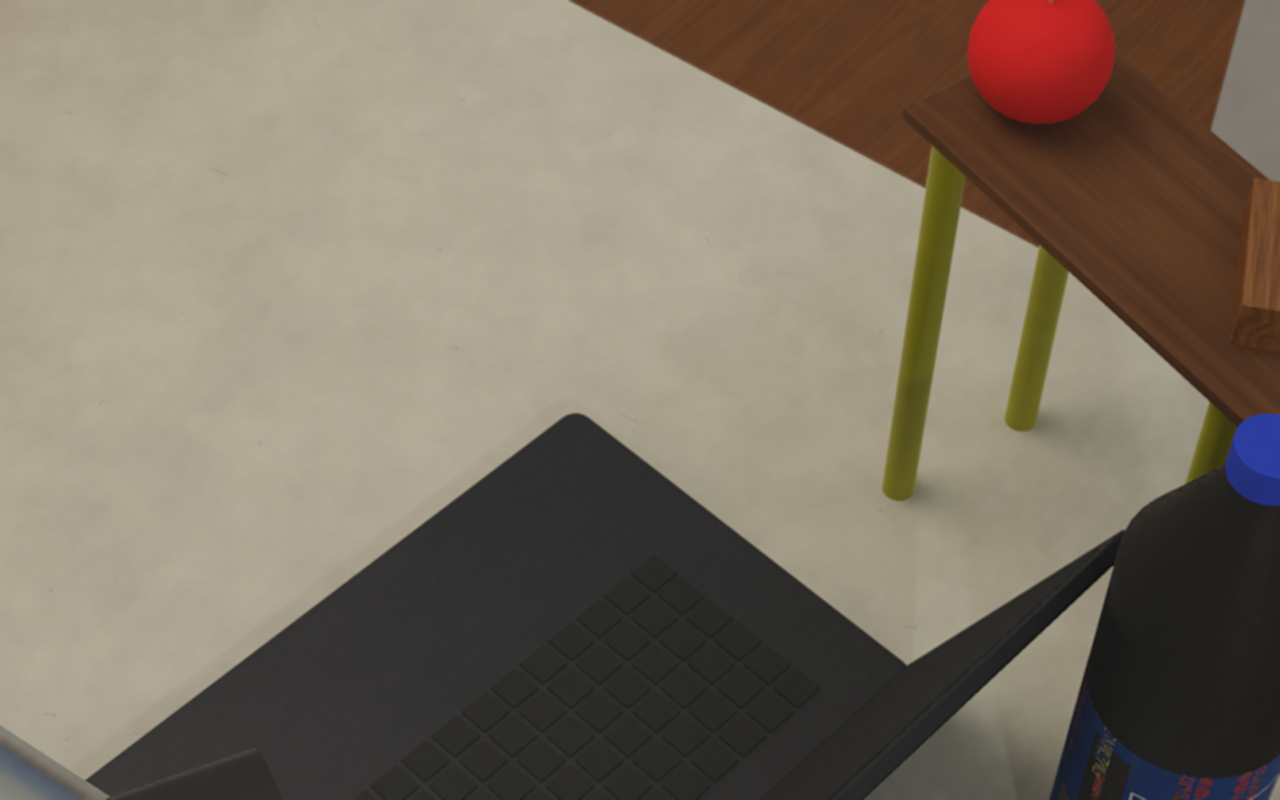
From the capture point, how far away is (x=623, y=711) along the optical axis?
1158 mm

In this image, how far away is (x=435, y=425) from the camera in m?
1.28

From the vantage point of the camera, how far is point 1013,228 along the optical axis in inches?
97.40

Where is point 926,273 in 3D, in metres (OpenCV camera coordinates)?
(0.132, -0.058, 1.127)

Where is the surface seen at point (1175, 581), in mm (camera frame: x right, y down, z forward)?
(200, 68, 915)

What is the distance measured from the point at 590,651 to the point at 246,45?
0.49m

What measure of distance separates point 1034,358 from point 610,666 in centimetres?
27.0

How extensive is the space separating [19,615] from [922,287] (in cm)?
46.8

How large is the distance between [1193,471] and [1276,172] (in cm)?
75.7

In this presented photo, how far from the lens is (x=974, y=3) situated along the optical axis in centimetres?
269.5

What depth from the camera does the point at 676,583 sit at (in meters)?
1.21

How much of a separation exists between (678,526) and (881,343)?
0.574ft

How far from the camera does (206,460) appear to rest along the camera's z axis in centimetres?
126.7

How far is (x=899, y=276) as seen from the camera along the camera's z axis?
1.36 metres

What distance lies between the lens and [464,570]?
120.9cm

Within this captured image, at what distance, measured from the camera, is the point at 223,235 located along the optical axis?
1.37m

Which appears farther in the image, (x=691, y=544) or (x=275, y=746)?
(x=691, y=544)

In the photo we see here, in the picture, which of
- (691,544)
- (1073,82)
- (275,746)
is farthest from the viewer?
(691,544)

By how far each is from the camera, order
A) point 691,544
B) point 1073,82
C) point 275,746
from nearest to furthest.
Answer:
point 1073,82 < point 275,746 < point 691,544

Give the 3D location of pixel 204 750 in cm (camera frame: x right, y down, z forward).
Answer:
(-20.3, 16.3, 114.1)

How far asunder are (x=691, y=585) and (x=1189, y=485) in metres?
0.34
